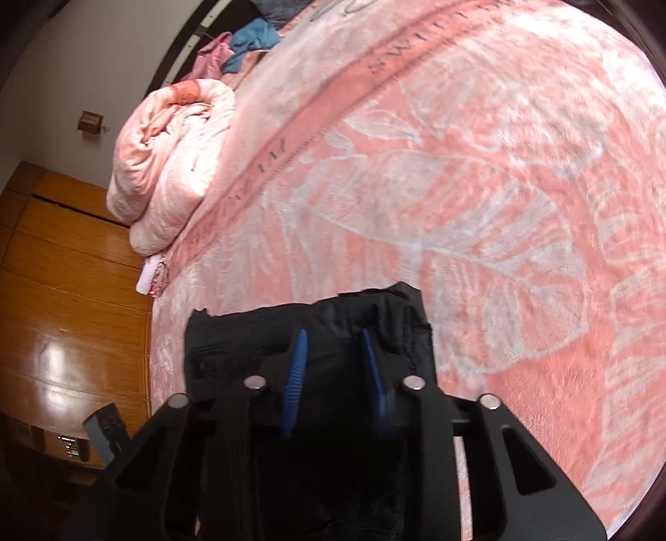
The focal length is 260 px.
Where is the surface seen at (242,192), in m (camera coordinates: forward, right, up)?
(0.442, -0.173, 0.150)

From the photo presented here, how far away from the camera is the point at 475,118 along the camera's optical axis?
0.521 feet

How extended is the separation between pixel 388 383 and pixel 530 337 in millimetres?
93

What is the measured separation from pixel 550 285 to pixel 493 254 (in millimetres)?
42

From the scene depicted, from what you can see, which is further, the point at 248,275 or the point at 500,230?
the point at 248,275

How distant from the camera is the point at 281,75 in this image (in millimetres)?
538

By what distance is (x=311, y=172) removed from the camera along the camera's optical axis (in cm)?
29.1

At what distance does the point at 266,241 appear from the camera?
12.83 inches

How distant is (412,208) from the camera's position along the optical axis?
18.4 centimetres

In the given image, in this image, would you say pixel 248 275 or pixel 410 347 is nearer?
pixel 410 347

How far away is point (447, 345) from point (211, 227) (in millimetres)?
542

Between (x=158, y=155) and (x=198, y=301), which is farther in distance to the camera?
(x=158, y=155)

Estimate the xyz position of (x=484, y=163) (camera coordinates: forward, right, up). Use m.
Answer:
(0.148, 0.107, 0.078)

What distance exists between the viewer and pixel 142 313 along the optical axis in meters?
1.77

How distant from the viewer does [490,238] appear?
136mm

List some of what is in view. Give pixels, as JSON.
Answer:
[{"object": "wooden wardrobe", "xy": [62, 249]}]

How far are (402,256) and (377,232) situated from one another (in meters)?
0.03

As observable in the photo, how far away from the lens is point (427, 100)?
19.6 cm
